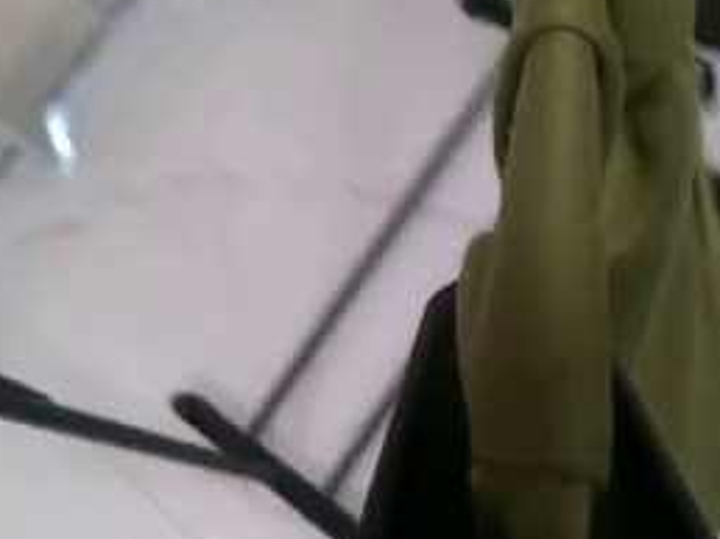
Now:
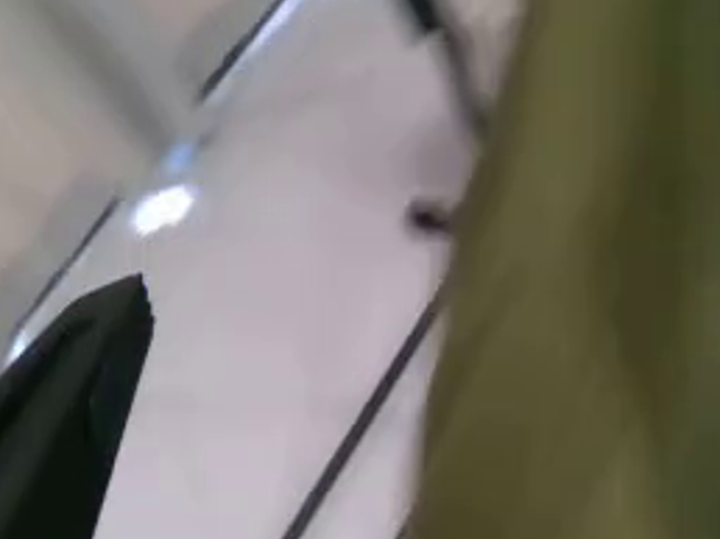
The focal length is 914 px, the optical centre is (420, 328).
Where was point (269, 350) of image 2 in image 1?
[311, 133]
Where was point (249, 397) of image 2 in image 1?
[290, 181]
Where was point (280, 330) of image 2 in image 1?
[323, 113]
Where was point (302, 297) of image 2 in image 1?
[347, 78]
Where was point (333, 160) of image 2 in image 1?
out of view
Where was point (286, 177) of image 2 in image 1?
out of view
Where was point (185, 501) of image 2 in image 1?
[225, 280]
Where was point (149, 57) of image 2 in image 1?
out of view
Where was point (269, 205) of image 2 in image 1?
out of view
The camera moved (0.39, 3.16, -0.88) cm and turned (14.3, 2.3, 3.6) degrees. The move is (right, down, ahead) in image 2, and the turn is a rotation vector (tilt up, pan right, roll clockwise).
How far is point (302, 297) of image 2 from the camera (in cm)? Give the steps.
Same point in image 1: (347, 78)
Lens distortion: small
Corrected for the turn = (347, 78) rotated by (-14.3, -2.3, -3.6) degrees = (305, 317)
Parallax in y = 317 − 297 = 20 px
Pixels from centre = 317 − 328 = -11 px
Depth = (focal length × move down − pixels from centre × move ahead) / parallax = (914 × 3.16 − (-11) × (-0.88)) / 20 = (2888.24 − 9.68) / 20 = 2878.56 / 20 = 143.9 cm
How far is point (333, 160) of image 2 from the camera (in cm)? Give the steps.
Same point in image 1: out of view, so can't triangulate
Depth by eye ≈ 154.0 cm
